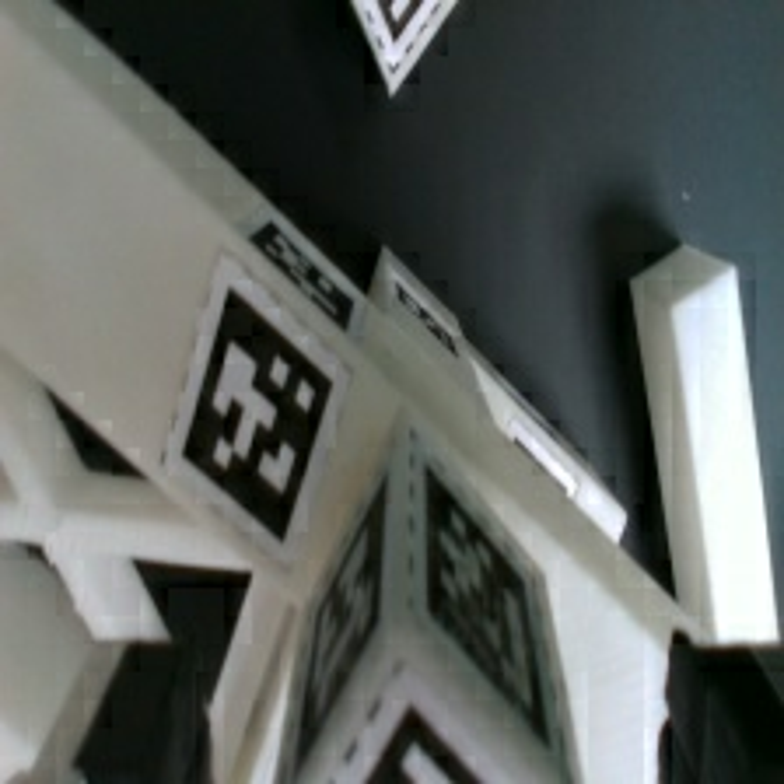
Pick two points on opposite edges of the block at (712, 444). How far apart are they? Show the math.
Actual size ≈ 3.1 cm
Edges: (655, 452), (752, 439)
Size in pixels = √((752 - 655)² + (452 - 439)²) = 98 px
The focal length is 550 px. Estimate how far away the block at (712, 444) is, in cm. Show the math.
Depth = focal length · actual size / size in pixels = 550 · 3.1 / 98 = 17.4 cm
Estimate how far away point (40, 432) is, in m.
0.111
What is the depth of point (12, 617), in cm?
12.3
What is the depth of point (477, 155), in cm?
19.1
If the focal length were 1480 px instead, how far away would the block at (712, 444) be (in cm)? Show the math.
Depth = focal length · actual size / size in pixels = 1480 · 3.1 / 98 = 46.8 cm
